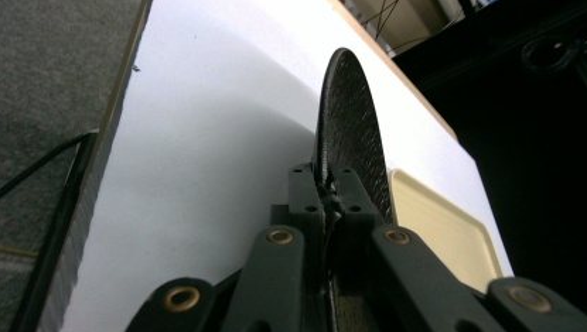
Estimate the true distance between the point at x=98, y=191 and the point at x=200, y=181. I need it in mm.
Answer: I'd say 45 millimeters.
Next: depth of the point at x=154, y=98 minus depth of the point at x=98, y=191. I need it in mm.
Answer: Roughly 33 millimeters farther from the camera.
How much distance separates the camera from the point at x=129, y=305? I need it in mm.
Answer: 109 millimeters or so.
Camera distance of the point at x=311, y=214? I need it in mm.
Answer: 79 millimeters or so.
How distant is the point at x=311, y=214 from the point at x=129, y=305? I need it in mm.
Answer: About 80 millimeters apart.
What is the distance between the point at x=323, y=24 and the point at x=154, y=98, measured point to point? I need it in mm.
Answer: I get 268 millimeters.
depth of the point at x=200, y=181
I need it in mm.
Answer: 151 millimeters or so.
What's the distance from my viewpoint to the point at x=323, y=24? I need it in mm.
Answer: It's roughly 357 millimeters from the lens.
